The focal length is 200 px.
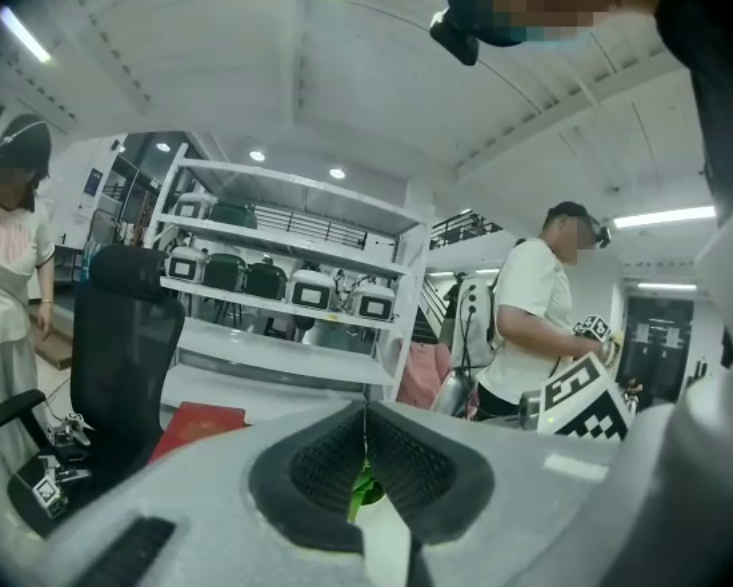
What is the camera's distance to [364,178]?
8.007 feet

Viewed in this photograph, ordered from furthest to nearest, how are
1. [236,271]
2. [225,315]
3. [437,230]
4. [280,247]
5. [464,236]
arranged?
[437,230]
[464,236]
[225,315]
[280,247]
[236,271]

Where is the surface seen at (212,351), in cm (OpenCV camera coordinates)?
(-102.5, 37.7, 110.8)

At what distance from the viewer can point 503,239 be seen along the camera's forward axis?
13.459 ft

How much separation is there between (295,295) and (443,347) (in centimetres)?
163.0

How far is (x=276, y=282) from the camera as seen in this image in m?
1.399

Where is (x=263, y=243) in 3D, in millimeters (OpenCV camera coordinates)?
(-758, -374, 1367)

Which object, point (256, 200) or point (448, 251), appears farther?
point (448, 251)

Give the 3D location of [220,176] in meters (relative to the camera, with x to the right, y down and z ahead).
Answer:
(-1.070, -0.876, 1.178)

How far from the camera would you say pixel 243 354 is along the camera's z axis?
1.228 metres

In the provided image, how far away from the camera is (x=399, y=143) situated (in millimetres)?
1995

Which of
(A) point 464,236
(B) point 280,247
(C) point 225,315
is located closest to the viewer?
(B) point 280,247

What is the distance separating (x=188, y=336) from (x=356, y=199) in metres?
1.588

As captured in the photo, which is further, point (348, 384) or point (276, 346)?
point (348, 384)

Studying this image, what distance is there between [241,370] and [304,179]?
5.825ft

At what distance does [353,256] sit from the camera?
4.370 ft

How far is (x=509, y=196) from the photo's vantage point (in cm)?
231.8

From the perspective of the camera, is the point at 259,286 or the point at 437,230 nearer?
the point at 259,286

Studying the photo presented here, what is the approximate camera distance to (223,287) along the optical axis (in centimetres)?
123.2

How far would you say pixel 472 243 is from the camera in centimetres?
490.0

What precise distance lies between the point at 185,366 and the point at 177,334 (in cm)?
162.3

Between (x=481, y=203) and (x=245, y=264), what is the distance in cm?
284.6

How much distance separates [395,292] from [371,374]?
2.594 ft
